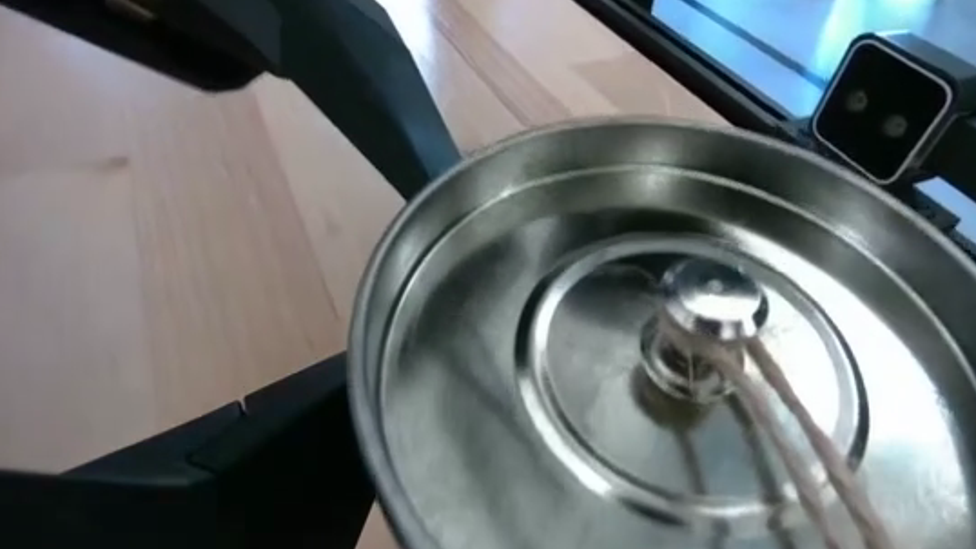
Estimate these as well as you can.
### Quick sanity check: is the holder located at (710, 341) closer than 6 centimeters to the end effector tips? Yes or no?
Yes

